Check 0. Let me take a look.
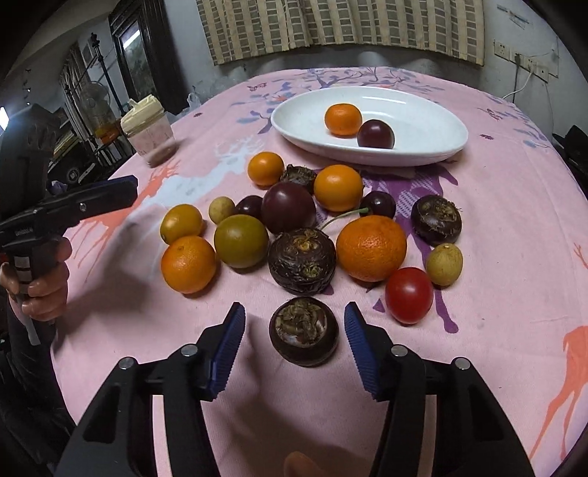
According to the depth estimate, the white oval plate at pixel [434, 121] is 0.242 metres from the camera.
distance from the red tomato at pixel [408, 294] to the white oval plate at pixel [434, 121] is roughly 0.288 metres
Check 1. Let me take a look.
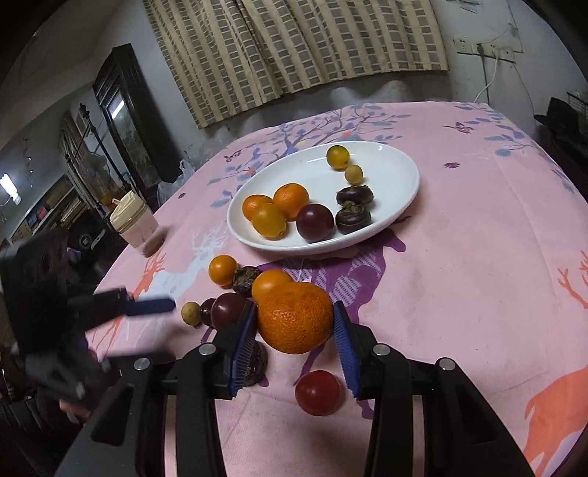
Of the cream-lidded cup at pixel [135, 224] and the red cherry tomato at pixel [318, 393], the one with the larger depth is the cream-lidded cup.
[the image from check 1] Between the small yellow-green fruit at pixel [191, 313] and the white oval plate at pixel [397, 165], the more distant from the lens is the white oval plate.
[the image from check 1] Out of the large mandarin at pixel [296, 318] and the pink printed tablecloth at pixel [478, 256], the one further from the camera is the pink printed tablecloth.
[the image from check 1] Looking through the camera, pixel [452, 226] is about 0.188 metres away.
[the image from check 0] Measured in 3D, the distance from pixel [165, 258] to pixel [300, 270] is 0.096 metres.
